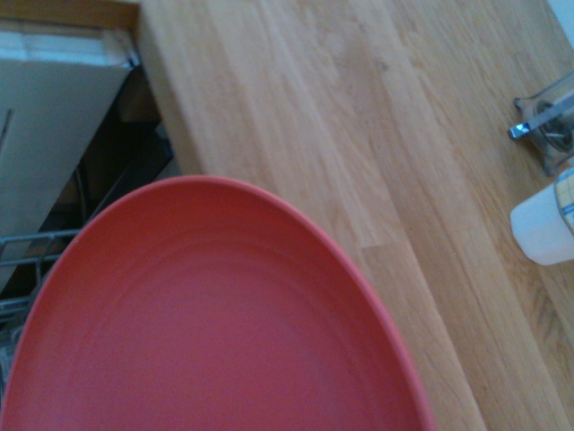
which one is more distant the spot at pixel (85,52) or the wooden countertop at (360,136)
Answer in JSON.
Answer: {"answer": "wooden countertop at (360,136)"}
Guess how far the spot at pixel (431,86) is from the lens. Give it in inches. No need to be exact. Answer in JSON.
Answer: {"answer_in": 19}
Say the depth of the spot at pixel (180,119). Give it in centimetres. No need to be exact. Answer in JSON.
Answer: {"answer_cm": 32}
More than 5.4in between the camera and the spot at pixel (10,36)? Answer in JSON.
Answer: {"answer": true}
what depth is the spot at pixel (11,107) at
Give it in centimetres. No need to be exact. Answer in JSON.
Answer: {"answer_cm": 37}
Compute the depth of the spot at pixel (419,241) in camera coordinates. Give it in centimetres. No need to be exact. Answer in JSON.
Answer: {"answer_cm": 40}
